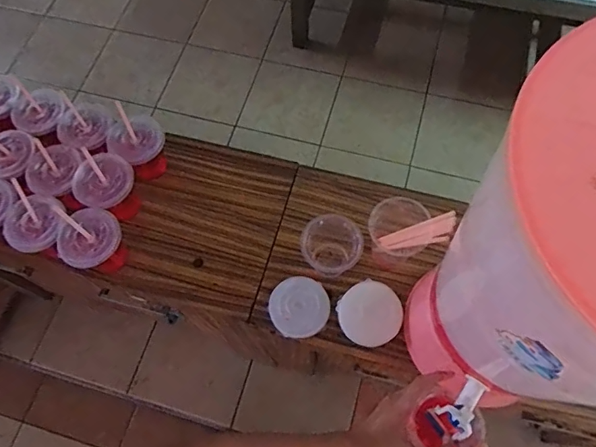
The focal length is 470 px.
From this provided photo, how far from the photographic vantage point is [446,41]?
1.574 metres

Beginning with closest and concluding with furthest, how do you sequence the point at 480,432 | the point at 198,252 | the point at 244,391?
the point at 480,432 < the point at 198,252 < the point at 244,391

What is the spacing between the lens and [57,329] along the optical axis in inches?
50.26

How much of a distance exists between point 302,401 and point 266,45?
3.870 ft

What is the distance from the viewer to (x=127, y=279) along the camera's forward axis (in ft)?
2.474

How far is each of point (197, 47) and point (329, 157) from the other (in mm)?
639

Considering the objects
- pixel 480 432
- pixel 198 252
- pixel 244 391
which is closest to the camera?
pixel 480 432

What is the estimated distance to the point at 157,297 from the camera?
76.6 cm

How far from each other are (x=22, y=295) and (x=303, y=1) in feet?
3.971

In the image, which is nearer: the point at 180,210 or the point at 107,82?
the point at 180,210

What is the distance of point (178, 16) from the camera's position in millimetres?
1702

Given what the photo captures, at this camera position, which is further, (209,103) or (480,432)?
(209,103)

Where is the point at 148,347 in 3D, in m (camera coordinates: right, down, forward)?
(-0.401, 0.332, 1.255)

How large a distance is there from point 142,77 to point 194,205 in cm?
97.6

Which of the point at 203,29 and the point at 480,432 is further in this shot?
the point at 203,29

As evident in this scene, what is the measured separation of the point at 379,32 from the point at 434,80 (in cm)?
26.0

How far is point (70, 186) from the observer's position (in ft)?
2.336

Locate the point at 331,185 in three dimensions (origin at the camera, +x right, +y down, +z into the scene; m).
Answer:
(0.059, -0.066, 0.810)

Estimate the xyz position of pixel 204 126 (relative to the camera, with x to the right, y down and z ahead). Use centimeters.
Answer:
(-30.8, -31.9, 153.4)

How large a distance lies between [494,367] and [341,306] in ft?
0.815

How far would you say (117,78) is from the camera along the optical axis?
1.583 metres

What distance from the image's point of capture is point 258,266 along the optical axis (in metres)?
0.761

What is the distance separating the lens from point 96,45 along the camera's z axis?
5.381 feet
